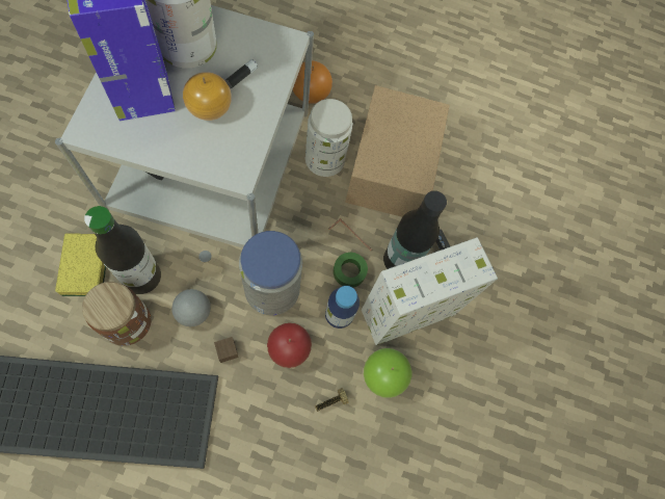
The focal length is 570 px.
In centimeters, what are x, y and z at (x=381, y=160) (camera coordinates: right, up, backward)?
(7.9, 14.2, -90.6)

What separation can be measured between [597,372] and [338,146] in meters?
0.558

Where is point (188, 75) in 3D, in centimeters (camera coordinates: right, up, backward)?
(-20.0, 24.2, -79.9)

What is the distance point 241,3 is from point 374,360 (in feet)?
2.423

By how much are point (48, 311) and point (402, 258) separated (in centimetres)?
54.5

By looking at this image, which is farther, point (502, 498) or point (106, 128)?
point (502, 498)

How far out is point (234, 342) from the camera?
2.893ft

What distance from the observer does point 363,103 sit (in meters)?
1.057

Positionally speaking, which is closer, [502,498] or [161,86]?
[161,86]

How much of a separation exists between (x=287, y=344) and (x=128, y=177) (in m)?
0.391

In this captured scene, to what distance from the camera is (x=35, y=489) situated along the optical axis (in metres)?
0.792

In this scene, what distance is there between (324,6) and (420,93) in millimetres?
264

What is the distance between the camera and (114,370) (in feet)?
2.759

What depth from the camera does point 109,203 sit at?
92.8 cm

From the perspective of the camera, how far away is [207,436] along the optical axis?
820 mm

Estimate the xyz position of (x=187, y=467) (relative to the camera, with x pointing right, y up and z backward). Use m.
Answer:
(-0.203, -0.306, -0.805)

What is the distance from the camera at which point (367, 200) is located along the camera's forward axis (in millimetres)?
954

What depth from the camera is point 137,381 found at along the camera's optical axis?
0.836m

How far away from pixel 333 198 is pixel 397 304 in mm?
320

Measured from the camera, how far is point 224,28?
2.729ft
